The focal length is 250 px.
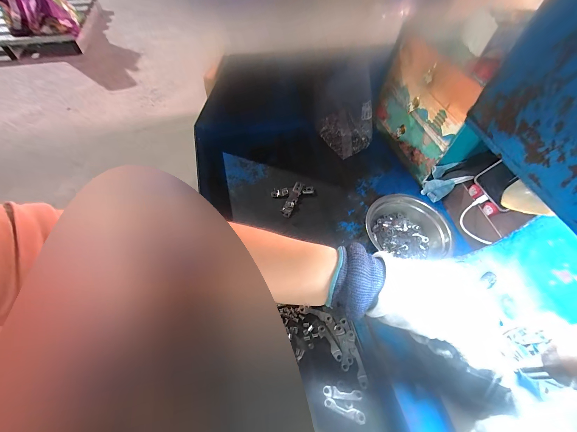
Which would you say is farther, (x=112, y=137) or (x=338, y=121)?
(x=112, y=137)

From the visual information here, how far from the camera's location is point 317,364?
0.31 metres

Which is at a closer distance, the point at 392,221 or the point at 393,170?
the point at 392,221

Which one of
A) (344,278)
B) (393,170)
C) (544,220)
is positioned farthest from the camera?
(393,170)

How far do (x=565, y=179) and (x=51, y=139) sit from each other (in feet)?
6.49

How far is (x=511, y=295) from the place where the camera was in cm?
31.2

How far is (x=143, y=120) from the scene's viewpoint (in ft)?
5.01

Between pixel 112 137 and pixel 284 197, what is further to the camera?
pixel 112 137

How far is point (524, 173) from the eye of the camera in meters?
0.10

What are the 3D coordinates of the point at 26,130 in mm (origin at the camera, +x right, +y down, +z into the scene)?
(-1445, -474, 1402)

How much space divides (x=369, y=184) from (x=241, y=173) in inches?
10.82

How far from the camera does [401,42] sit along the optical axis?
482 mm

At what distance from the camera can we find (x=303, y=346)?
322 mm

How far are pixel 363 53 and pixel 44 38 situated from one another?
2089mm

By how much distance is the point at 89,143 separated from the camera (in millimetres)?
1464

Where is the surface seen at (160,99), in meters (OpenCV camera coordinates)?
(-0.820, -0.744, 1.625)

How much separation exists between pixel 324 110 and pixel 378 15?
22.4 cm

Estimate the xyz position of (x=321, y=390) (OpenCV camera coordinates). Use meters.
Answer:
(0.039, 0.205, 0.298)

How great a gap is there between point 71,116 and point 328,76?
5.908ft

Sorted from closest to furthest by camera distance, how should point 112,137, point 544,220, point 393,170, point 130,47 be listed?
point 544,220 → point 393,170 → point 112,137 → point 130,47

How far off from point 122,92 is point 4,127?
2.000 feet

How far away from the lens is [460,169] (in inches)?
17.75

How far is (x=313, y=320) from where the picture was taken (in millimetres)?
336
